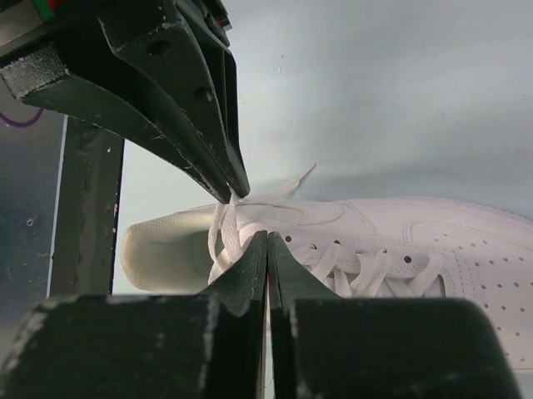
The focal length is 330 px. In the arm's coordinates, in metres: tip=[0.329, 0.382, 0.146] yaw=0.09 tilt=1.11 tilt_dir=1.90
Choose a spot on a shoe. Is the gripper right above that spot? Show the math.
Shoe: pixel (384, 247)
Where the gripper would land: (295, 240)
Offset right in the picture ≈ 0.045 m
Offset up in the picture ≈ -0.004 m
Picture right, in the arm's axes = (cos(yaw), sin(yaw)) = (cos(0.09), sin(0.09)) = (0.996, 0.090)
Picture up, in the arm's axes = (-sin(yaw), cos(yaw)) = (-0.090, 0.996)
Move = offset right × picture right + offset up × picture up = 0.045 × (0.996, 0.090) + (-0.004) × (-0.090, 0.996) = (0.045, 0.000) m
New position = tip + move = (0.329, 0.382) + (0.045, 0.000) = (0.374, 0.382) m
Distance to move = √(0.045² + 0.000²) = 0.045 m
Lined up (within 0.02 m)? 0.045 ≥ 0.02, so no
